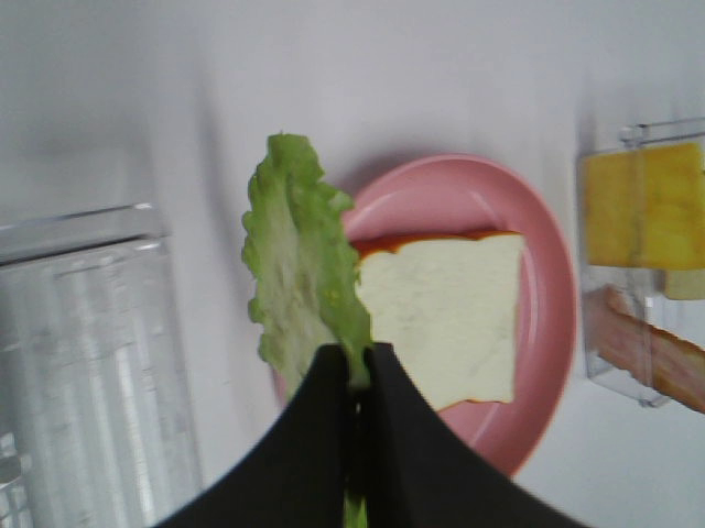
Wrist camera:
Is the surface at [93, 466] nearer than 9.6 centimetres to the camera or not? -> no
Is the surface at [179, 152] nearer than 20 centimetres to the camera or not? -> no
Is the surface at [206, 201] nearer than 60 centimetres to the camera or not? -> yes
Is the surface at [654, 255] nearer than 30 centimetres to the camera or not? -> no
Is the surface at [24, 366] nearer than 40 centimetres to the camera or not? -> yes
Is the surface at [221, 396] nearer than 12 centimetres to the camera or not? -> no
